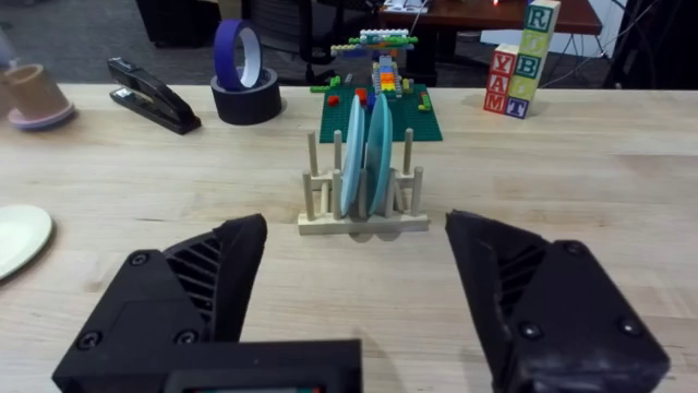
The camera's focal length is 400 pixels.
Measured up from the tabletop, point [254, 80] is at 0.042 meters.
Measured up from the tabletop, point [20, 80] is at 0.069 meters.
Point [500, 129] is 0.000 meters above the tabletop.
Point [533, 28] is 0.121 meters above the tabletop.
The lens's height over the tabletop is 0.286 meters.
